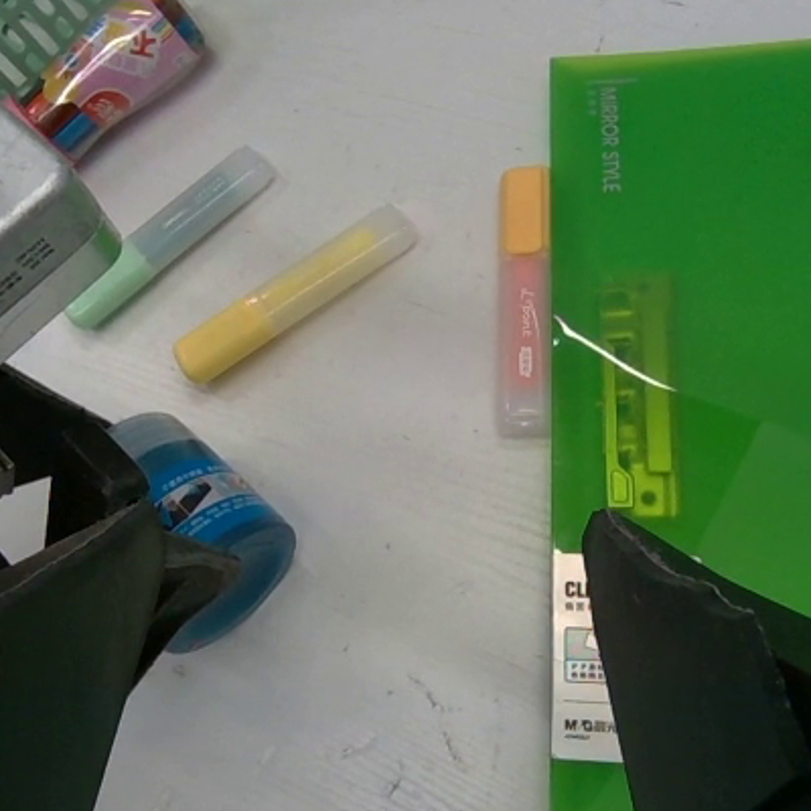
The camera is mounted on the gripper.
Seen from the wrist camera, is moving the yellow highlighter at <380, 236> toward the green folder at <803, 230> a move to the right or to the left?
A: left
B: right
=> B
Say the robot moves its gripper 400 millimeters forward in the direction it's pointing. Would the fingertips end up past where they'd be level with the yellow highlighter at <380, 236>?
A: No
B: Yes
=> B
Would the gripper fingertips overshoot the green folder at <803, 230> given a forward move of 300 millimeters?
A: No
B: Yes
=> B
